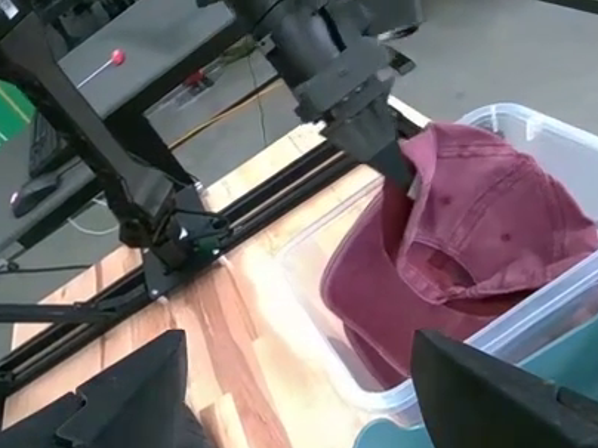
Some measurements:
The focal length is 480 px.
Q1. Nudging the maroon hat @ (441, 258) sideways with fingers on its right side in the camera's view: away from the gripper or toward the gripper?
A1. toward the gripper

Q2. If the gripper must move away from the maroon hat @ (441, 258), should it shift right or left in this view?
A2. left

